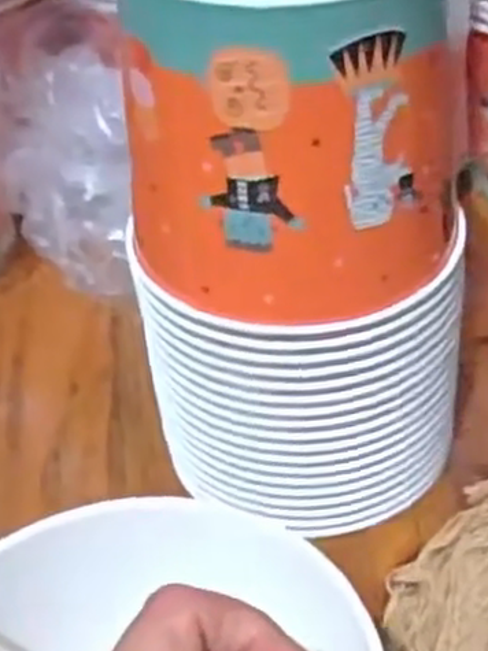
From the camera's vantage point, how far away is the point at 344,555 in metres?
0.493

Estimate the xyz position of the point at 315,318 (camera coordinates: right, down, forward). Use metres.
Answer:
(0.032, -0.003, 0.431)

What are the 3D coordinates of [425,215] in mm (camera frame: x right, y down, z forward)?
(80, -47, 423)

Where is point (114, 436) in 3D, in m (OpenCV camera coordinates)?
(-0.077, 0.067, 0.583)

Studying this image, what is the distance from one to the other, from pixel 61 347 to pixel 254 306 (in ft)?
0.870

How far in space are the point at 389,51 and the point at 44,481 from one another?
323 millimetres

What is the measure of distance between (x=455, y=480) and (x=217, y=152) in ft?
0.792

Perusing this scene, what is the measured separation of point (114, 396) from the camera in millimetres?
611

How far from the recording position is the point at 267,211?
0.394 meters

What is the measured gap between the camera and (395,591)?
18.21 inches

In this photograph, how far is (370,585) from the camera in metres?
0.482

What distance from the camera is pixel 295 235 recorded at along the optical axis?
1.314 feet

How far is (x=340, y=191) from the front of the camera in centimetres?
39.2

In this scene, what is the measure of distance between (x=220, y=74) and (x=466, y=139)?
1.253 feet

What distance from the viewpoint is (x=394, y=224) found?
0.412 meters

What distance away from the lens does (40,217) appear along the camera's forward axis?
2.298ft
